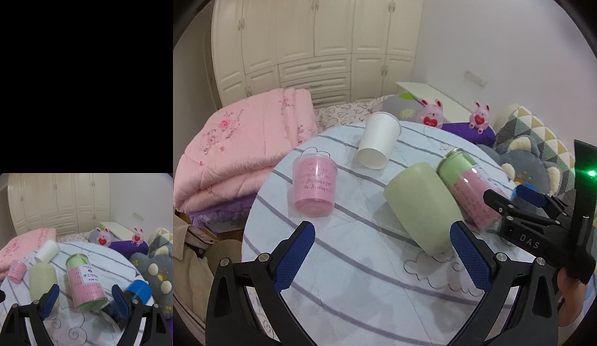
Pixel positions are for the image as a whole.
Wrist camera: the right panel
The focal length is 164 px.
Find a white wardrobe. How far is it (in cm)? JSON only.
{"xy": [305, 47], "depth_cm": 112.4}
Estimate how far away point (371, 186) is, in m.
0.259
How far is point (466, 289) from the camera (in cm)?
15.6
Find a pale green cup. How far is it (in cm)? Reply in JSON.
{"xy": [422, 207], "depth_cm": 16.9}
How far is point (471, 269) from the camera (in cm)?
7.2
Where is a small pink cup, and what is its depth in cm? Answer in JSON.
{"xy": [313, 183], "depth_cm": 19.0}
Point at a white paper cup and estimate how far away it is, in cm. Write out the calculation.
Location: (378, 140)
Edge pixels: (362, 135), (395, 146)
Apparent span = √((395 − 362)² + (146 − 135)²) = 35 px
Real span ≈ 6.0 cm
Depth = focal length × real span ÷ apparent span = 164 × 6.0 ÷ 35 = 28.1 cm
